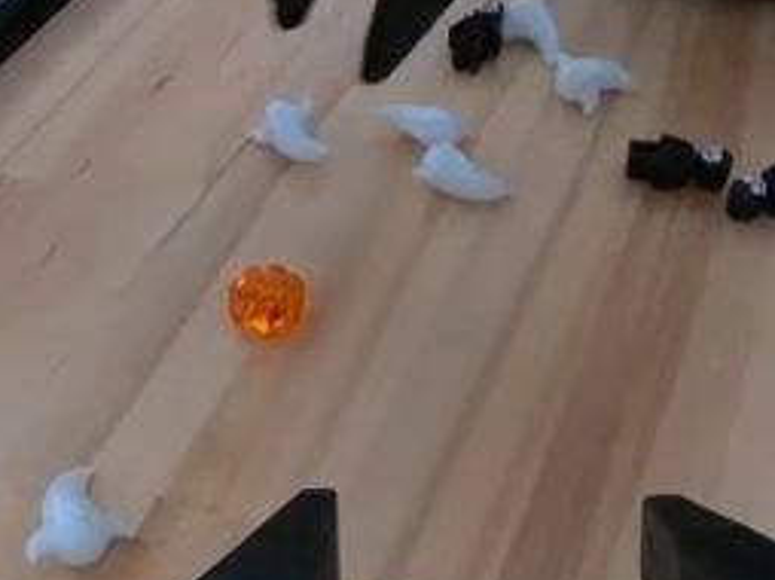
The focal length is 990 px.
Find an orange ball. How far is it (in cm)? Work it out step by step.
Position in the image: (270, 291)
Opposite edges: (230, 302), (306, 302)
Size in pixels = 306 − 230 = 76 px
True size ≈ 2.2 cm
Depth = focal length × true size ÷ size in pixels = 990 × 2.2 ÷ 76 = 28.7 cm
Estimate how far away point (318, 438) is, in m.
0.272
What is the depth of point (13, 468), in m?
0.266
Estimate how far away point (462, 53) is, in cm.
37.0
